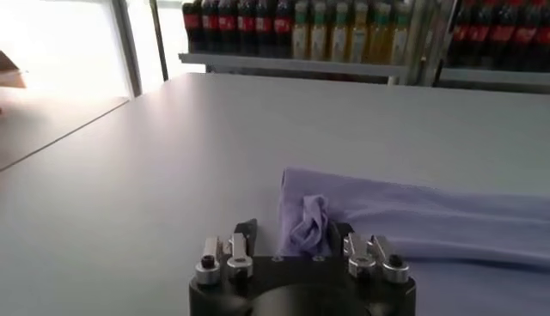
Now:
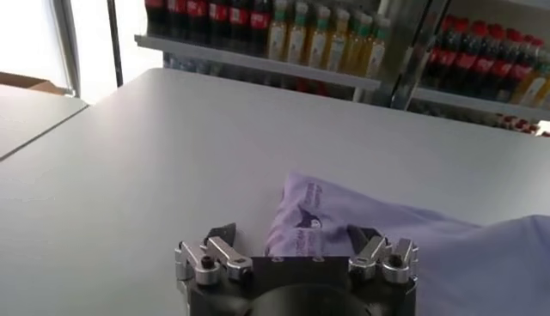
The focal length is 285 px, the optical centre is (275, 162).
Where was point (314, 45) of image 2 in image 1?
[335, 40]
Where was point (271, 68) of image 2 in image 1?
[298, 67]
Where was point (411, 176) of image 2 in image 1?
[388, 137]
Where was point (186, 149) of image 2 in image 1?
[197, 127]
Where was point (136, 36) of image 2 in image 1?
[179, 54]
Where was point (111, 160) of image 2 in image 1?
[142, 135]
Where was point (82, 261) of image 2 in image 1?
[116, 188]
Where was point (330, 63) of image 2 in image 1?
[353, 55]
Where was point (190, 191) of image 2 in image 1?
[193, 151]
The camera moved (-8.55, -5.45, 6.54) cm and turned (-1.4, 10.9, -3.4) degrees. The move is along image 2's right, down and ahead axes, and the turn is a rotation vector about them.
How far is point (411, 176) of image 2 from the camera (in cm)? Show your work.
In image 1: (388, 137)
Lens distortion: small
Corrected for the turn = (388, 137) rotated by (1.4, -10.9, 3.4) degrees = (331, 136)
Parallax in x = 331 − 411 = -80 px
Pixels from centre = 331 − 275 = 56 px
Depth = (focal length × move right − pixels from centre × move ahead) / parallax = (285 × (-8.55) − 56 × 6.54) / (-80) = (-2436.75 − 366.24) / (-80) = -2802.99 / (-80) = 35.0 cm
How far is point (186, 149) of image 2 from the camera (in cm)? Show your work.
In image 1: (197, 127)
Lens distortion: small
Corrected for the turn = (197, 127) rotated by (1.4, -10.9, 3.4) degrees = (137, 110)
Parallax in x = 137 − 186 = -49 px
Pixels from centre = 137 − 275 = -138 px
Depth = (focal length × move right − pixels from centre × move ahead) / parallax = (285 × (-8.55) − (-138) × 6.54) / (-49) = (-2436.75 − (-902.52)) / (-49) = -1534.23 / (-49) = 31.3 cm
